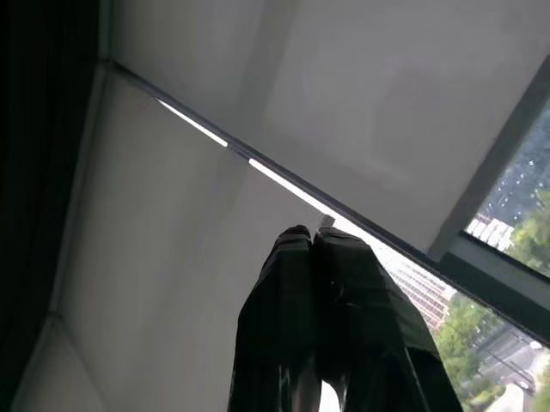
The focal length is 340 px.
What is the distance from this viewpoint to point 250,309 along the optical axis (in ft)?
0.209

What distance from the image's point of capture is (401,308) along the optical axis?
0.063 meters

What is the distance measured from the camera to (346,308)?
0.062 m

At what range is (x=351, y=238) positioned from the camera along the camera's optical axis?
0.085m

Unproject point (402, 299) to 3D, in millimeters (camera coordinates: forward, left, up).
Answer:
(66, -26, -18)

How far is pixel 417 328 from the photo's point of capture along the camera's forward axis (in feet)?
0.201

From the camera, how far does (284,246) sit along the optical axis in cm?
7.9

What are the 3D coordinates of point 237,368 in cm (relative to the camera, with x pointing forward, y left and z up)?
(5.8, 0.5, -2.8)

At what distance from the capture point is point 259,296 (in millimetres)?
65

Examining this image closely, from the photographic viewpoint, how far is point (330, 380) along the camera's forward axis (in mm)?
61

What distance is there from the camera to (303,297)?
64 mm
